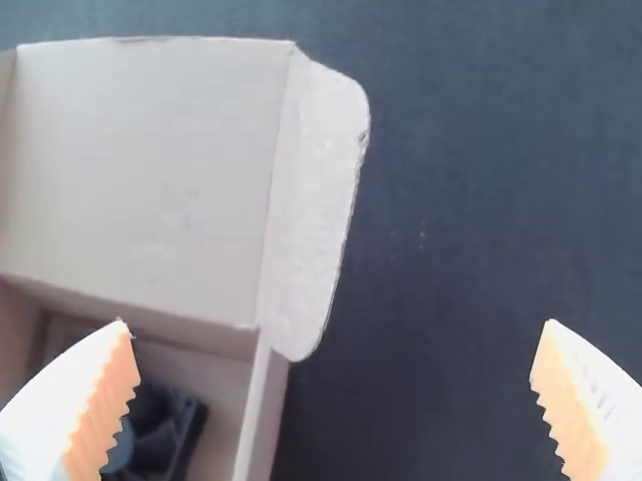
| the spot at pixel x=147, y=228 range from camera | 23.3 centimetres |
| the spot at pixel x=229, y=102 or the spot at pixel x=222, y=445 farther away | The spot at pixel x=222, y=445 |
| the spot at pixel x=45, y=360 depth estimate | 31.9 centimetres |
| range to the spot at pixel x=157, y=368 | 31.7 centimetres |
